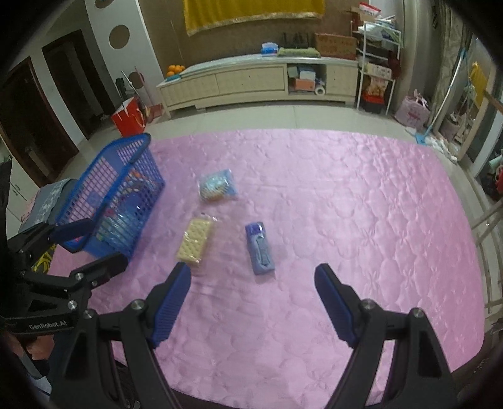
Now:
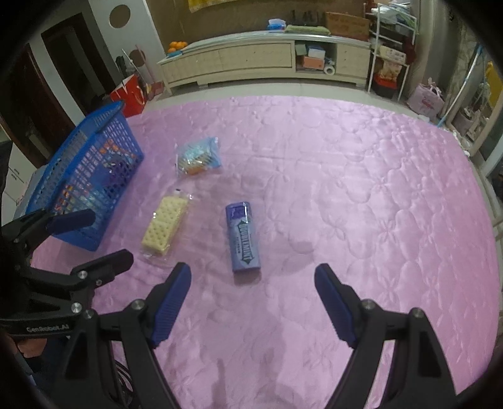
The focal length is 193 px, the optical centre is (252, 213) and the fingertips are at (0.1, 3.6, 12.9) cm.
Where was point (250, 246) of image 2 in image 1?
[267, 254]
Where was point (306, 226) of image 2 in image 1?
[306, 238]
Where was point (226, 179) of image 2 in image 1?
[242, 204]
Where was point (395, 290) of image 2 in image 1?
[377, 281]
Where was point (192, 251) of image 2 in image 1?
[220, 261]
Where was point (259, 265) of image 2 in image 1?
[274, 267]
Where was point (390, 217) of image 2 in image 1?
[370, 227]
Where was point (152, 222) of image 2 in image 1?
[183, 240]
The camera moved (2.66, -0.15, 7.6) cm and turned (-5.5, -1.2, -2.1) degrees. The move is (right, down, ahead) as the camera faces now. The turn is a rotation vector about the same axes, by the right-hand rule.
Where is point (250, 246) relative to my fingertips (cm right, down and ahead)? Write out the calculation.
In image 1: (267, 254)
Lens distortion: small
Without the rotation = (267, 254) rotated by (5.5, 1.2, 2.1) degrees = (270, 236)
Disparity in x = 270 − 250 = 20 px
Pixels from centre = 270 − 252 = 18 px
Depth = (focal length × move right − pixels from centre × move ahead) / disparity = (193 × 2.66 − 18 × 7.6) / 20 = (513.38 − 136.8) / 20 = 376.58 / 20 = 18.8 cm
Right of the camera = (x − centre x) × depth / focal length = (250 − 252) × 18.8 / 193 = -0.2 cm
Down from the camera = (y − centre y) × depth / focal length = (246 − 213) × 18.8 / 193 = 3.2 cm
Offset = (right, down, depth) − fingertips = (-0.2, 3.2, 18.8) − (0.1, 3.6, 12.9) = (-0.3, -0.4, 5.9) cm
Between the fingers? no
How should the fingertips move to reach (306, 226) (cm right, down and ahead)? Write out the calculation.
In image 1: (306, 238)
Lens distortion: small
Without the rotation = (306, 238) rotated by (5.5, 1.2, 2.1) degrees = (309, 221)
Disparity in y = 221 − 226 = -5 px, too small to triangulate
Depth ≈ 22.0 cm
Right of the camera ≈ 6.4 cm
Down from the camera ≈ 1.5 cm
Offset = (right, down, depth) − fingertips = (6.4, 1.5, 22.0) − (0.1, 3.6, 12.9) = (6.3, -2.1, 9.1) cm
Between the fingers? no
